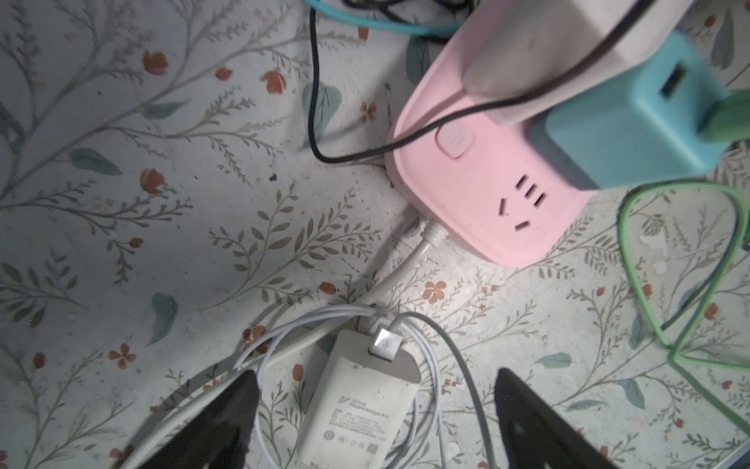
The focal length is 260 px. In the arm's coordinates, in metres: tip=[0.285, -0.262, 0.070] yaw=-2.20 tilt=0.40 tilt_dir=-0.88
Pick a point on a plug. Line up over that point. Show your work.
Plug: pixel (356, 397)
Spot straight below the gripper: (361, 319)
Gap right in the image ~ -0.004 m
Gap up in the image ~ -0.025 m
Image right, in the arm's axes = (cos(yaw), sin(yaw)) = (cos(-2.20), sin(-2.20)) = (-0.589, -0.808)
Image up, in the arm's axes = (-sin(yaw), cos(yaw)) = (0.808, -0.589)
Move = gap right * image right + gap up * image up = -0.004 * (-0.589, -0.808) + (-0.025) * (0.808, -0.589) = (-0.018, 0.018) m
Target = tip + move = (0.285, -0.262) + (-0.018, 0.018) = (0.267, -0.244) m
Distance to move = sqrt((-0.018)**2 + 0.018**2) = 0.025 m
Lined up to begin with (within 0.02 m)? 0.025 >= 0.02, so no
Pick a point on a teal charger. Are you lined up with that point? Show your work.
Teal charger: pixel (622, 122)
Spot straight below the gripper: (361, 319)
Gap right in the image ~ 0.079 m
Gap up in the image ~ 0.085 m
Image right, in the arm's axes = (cos(yaw), sin(yaw)) = (cos(-2.20), sin(-2.20)) = (-0.589, -0.808)
Image up, in the arm's axes = (-sin(yaw), cos(yaw)) = (0.808, -0.589)
Move = gap right * image right + gap up * image up = 0.079 * (-0.589, -0.808) + 0.085 * (0.808, -0.589) = (0.022, -0.114) m
Target = tip + move = (0.285, -0.262) + (0.022, -0.114) = (0.307, -0.376) m
Distance to move = sqrt(0.022**2 + (-0.114)**2) = 0.116 m
Lined up (within 0.02 m)? 0.116 >= 0.02, so no
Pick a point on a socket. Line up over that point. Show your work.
Socket: pixel (479, 182)
Spot straight below the gripper: (361, 319)
Gap right in the image ~ 0.053 m
Gap up in the image ~ 0.071 m
Image right, in the arm's axes = (cos(yaw), sin(yaw)) = (cos(-2.20), sin(-2.20)) = (-0.589, -0.808)
Image up, in the arm's axes = (-sin(yaw), cos(yaw)) = (0.808, -0.589)
Move = gap right * image right + gap up * image up = 0.053 * (-0.589, -0.808) + 0.071 * (0.808, -0.589) = (0.026, -0.085) m
Target = tip + move = (0.285, -0.262) + (0.026, -0.085) = (0.311, -0.347) m
Distance to move = sqrt(0.026**2 + (-0.085)**2) = 0.089 m
Lined up to begin with (within 0.02 m)? 0.089 >= 0.02, so no
